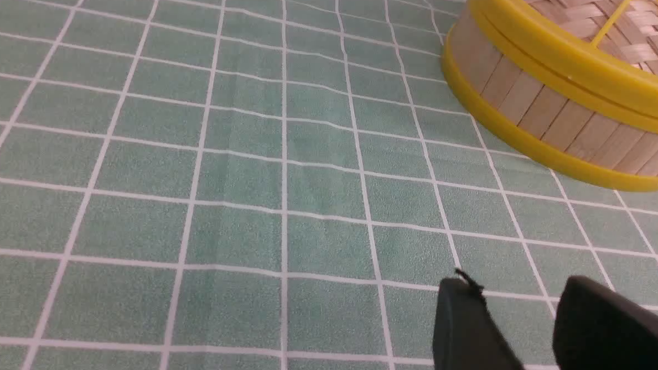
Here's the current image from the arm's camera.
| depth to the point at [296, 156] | 29 cm |
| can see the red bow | NO |
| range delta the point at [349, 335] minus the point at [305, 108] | -11 cm |
